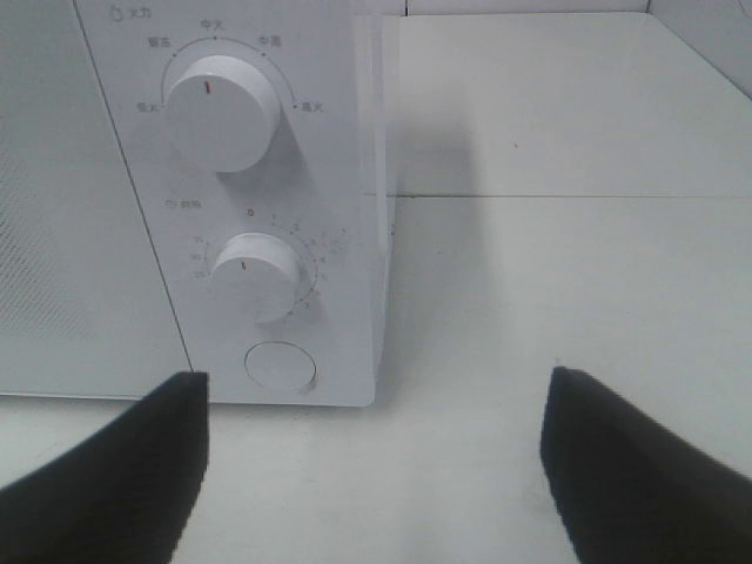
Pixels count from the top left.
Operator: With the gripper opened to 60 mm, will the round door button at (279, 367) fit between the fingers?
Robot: yes
